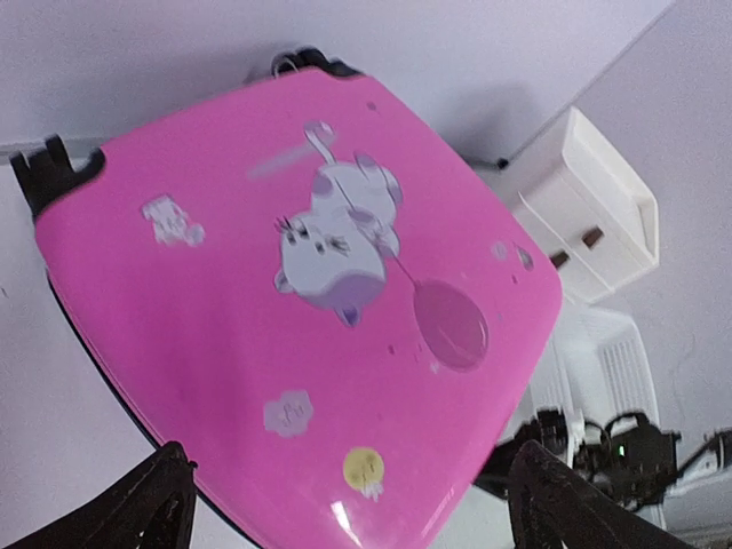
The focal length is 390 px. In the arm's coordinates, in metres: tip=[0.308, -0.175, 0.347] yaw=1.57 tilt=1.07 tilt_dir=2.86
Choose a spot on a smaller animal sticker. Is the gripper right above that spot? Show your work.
Smaller animal sticker: at (361, 463)
Where the gripper would land: (250, 474)
Error right in the image: about 0.065 m
Error up in the image: about 0.010 m
Image right, in the arm's axes = (cos(yaw), sin(yaw)) = (cos(1.57), sin(1.57)) = (0.001, 1.000)
Image up, in the arm's axes = (-sin(yaw), cos(yaw)) = (-1.000, 0.001)
Move = error right * image right + error up * image up = 0.065 * (0.001, 1.000) + 0.010 * (-1.000, 0.001) = (-0.010, 0.065) m
Goal = tip + move = (0.308, -0.175) + (-0.010, 0.065) = (0.298, -0.110) m
Distance to move = sqrt((-0.010)^2 + 0.065^2) = 0.066 m
Lined up (within 0.02 m)? 0.066 >= 0.02, so no
